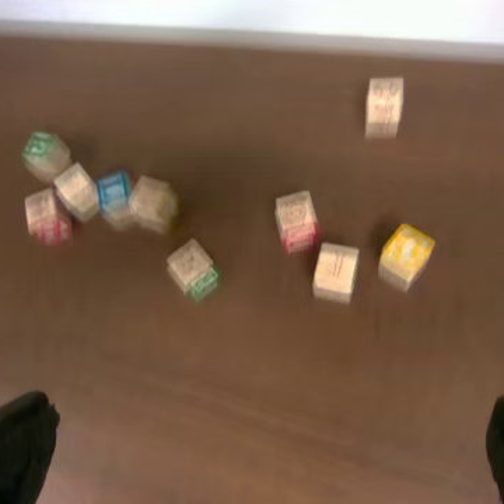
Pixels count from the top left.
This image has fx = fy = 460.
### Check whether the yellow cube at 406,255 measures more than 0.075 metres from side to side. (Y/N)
N

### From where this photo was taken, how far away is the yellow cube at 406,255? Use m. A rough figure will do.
About 0.35 metres

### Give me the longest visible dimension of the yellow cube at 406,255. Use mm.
About 51 millimetres

